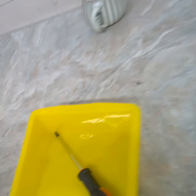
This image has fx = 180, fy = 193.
- From where this photo was taken, how far away is the surface at (87,43) in metres?
- About 0.458 metres.
- how far between the yellow bin @ (22,179) and the screwdriver @ (98,194)
Answer in metres.
- About 0.125 metres.
- What's the depth of the yellow bin @ (22,179) in this frame in metres?
- About 0.260 metres.
